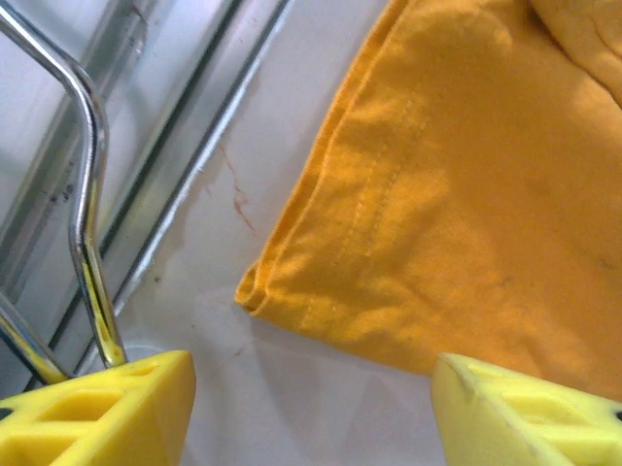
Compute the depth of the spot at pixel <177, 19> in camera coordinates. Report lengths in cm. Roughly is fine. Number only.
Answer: 8
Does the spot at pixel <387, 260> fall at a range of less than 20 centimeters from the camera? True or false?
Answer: true
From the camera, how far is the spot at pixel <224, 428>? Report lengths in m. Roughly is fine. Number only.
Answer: 0.12
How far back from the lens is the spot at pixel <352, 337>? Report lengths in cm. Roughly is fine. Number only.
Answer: 12
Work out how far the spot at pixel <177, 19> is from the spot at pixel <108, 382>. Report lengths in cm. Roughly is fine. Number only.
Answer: 8
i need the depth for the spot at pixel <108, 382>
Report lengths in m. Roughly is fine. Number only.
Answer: 0.07
